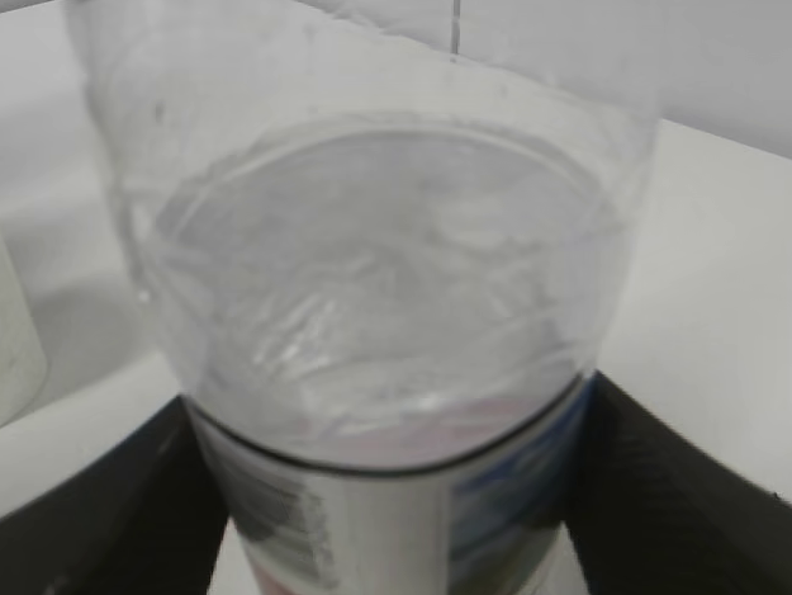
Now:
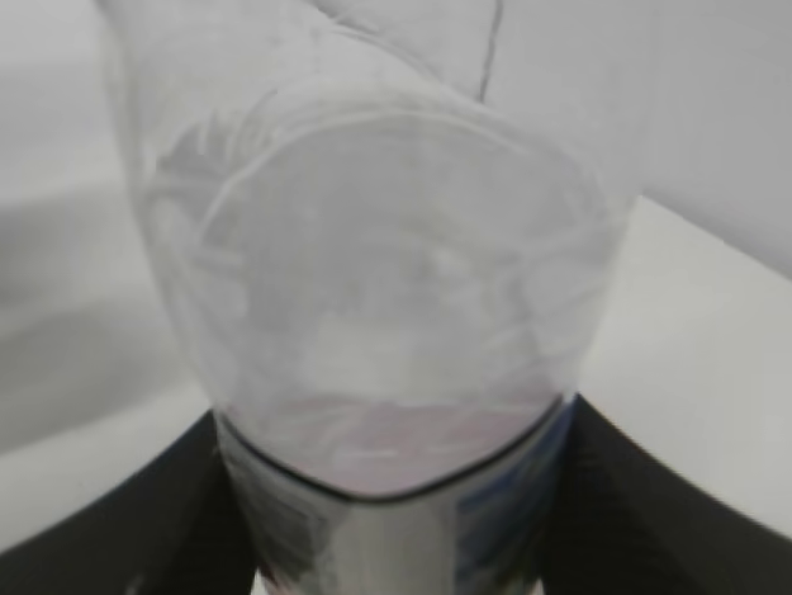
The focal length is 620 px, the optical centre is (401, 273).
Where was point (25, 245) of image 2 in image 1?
[41, 247]
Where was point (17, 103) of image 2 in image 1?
[3, 124]
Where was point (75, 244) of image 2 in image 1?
[87, 238]
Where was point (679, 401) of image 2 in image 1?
[689, 269]
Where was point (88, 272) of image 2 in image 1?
[104, 259]
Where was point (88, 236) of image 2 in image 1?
[97, 229]
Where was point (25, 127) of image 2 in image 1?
[17, 144]
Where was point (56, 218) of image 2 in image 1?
[64, 219]
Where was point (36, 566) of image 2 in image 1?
on the gripper
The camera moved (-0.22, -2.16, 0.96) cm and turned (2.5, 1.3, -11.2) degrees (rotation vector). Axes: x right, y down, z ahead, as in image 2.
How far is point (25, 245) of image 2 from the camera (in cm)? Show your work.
In image 1: (41, 247)
Lens distortion: small
With the camera's turn undone = (41, 247) rotated by (-2.5, -1.3, 11.2) degrees = (33, 202)
Parallax in y = 202 - 245 = -43 px
Pixels from centre = 202 - 273 = -71 px
Depth = (focal length · move down - pixels from centre · move ahead) / parallax = (620 · (-2.16) - (-71) · 0.96) / (-43) = (-1339.2 - (-68.16)) / (-43) = -1271.04 / (-43) = 29.6 cm
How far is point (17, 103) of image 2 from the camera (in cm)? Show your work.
In image 1: (3, 124)
Lens distortion: small
With the camera's turn undone = (3, 124) rotated by (-2.5, -1.3, 11.2) degrees = (22, 75)
Parallax in y = 75 - 103 = -28 px
Pixels from centre = 75 - 273 = -198 px
Depth = (focal length · move down - pixels from centre · move ahead) / parallax = (620 · (-2.16) - (-198) · 0.96) / (-28) = (-1339.2 - (-190.08)) / (-28) = -1149.12 / (-28) = 41.0 cm
